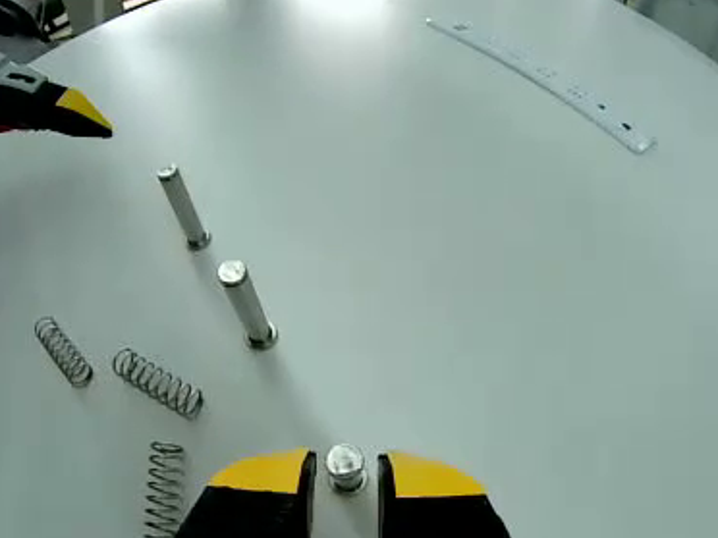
**Question:** distance pixel (481, 58) and pixel (165, 457)
1) 8.1 inches 2) 11.9 inches 3) 17.4 inches
**Answer:** 3

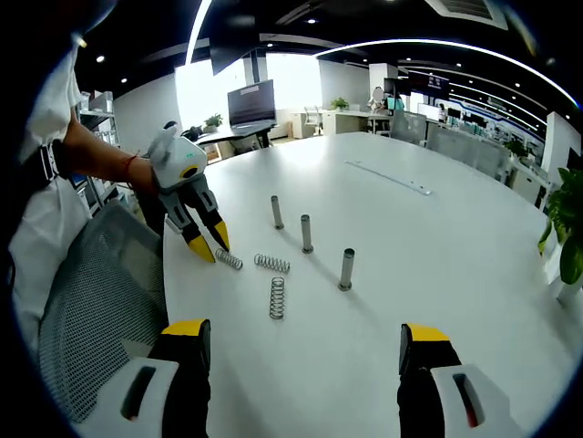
**Question:** distance pixel (281, 109) and pixel (401, 203)
1) 736.9 inches 2) 1460.8 inches 3) 371.7 inches 4) 187.5 inches
**Answer:** 4

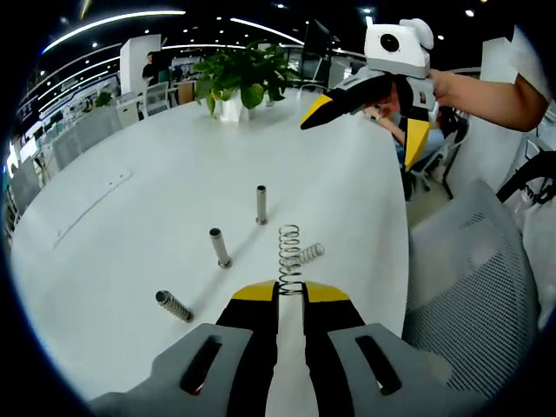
**Question:** distance pixel (158, 95) and pixel (175, 334)
1) 127.5 inches 2) 221.3 inches
**Answer:** 1

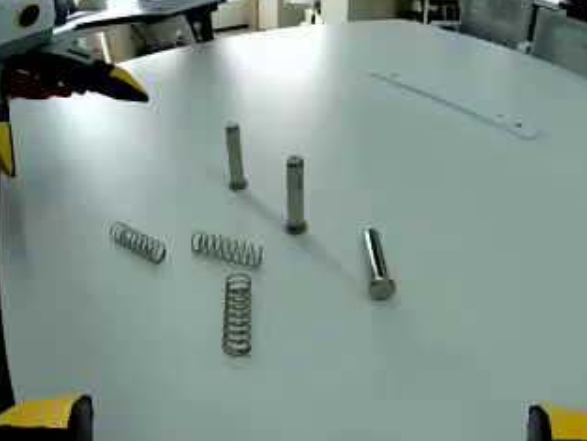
**Question:** distance pixel (370, 2) and pixel (280, 321)
1) 103.9 inches 2) 271.9 inches 3) 168.1 inches
**Answer:** 3

